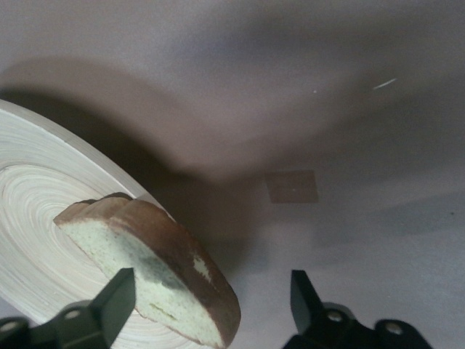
How far are the gripper fingertips from the bread, in centimeters? Number only. Answer: 2.4
Quick one: in the hand's frame, is the plate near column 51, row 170 up or down from the tool line, and how far, in centimeters? Answer: up 5.8
The plate sits on which side of the fingers, left or right? Answer: left
